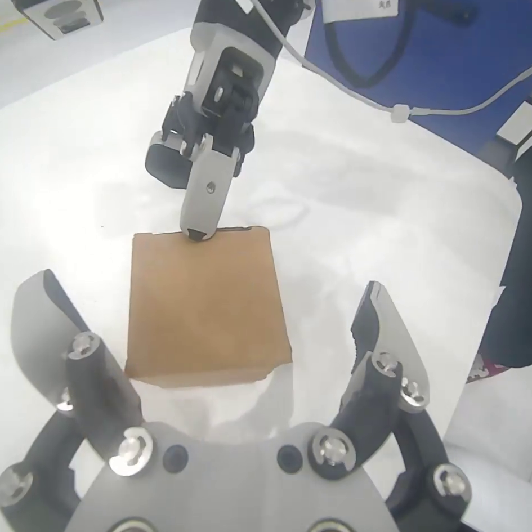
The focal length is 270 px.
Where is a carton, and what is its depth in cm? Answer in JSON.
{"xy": [204, 301], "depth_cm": 14.2}
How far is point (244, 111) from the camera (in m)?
0.137
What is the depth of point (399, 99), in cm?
47.1
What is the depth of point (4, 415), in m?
0.179
